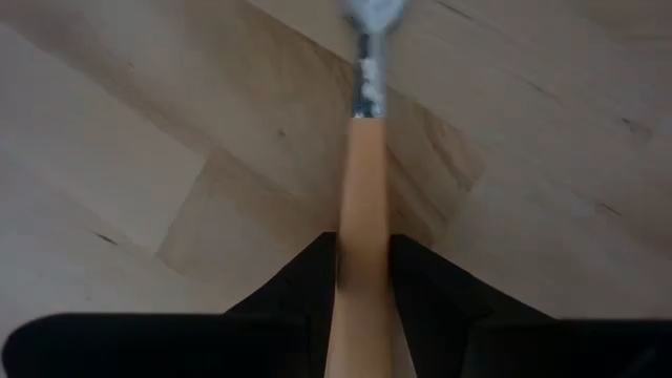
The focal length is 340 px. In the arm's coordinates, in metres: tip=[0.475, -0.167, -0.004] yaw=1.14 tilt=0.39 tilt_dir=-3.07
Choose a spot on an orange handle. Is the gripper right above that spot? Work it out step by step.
Orange handle: at (360, 341)
Going straight down, the gripper lands at: (369, 251)
Error right in the picture ≈ -0.002 m
Error up in the picture ≈ -0.025 m
Picture right, in the arm's axes = (cos(yaw), sin(yaw)) = (cos(1.14), sin(1.14)) = (0.418, 0.909)
Picture up, in the arm's axes = (-sin(yaw), cos(yaw)) = (-0.909, 0.418)
Move = error right × picture right + error up × picture up = -0.002 × (0.418, 0.909) + (-0.025) × (-0.909, 0.418) = (0.022, -0.012) m
Target = tip + move = (0.475, -0.167) + (0.022, -0.012) = (0.497, -0.179) m
Length of the move = √(0.022² + (-0.012)²) = 0.025 m
Lined up (within 0.02 m)? 0.025 ≥ 0.02, so no
